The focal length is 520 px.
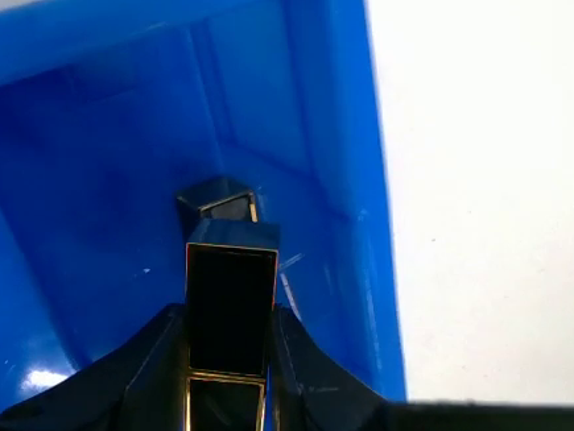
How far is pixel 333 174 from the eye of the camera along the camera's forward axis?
141 mm

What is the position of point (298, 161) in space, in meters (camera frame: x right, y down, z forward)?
(0.003, -0.016, 0.154)

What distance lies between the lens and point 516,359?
386 millimetres

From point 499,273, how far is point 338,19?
0.266m

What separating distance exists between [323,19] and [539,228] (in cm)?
28.1

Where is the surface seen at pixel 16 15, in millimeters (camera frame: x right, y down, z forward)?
(-44, -33, 84)

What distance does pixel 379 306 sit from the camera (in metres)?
0.158

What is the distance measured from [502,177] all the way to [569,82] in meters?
0.067

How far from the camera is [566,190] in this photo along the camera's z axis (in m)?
0.351

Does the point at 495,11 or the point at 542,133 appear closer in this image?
the point at 495,11

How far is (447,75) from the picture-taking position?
0.262 metres

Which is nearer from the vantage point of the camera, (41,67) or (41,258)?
(41,67)

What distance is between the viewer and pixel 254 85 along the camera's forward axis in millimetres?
158

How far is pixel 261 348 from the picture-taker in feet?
0.439

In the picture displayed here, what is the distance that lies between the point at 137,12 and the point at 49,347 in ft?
0.456

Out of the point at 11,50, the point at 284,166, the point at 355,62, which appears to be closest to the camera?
the point at 11,50

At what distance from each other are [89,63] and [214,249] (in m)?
0.084

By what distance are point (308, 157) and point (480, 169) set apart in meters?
0.180

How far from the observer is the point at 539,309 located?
1.247 ft

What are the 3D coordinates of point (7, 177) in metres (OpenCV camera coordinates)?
(-0.091, -0.013, 0.162)

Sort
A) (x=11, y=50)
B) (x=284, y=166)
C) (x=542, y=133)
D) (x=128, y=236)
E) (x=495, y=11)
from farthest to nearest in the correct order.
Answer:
(x=542, y=133) > (x=495, y=11) > (x=128, y=236) > (x=284, y=166) > (x=11, y=50)

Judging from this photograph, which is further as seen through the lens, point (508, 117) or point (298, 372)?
point (508, 117)

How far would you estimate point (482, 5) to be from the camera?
0.262 metres
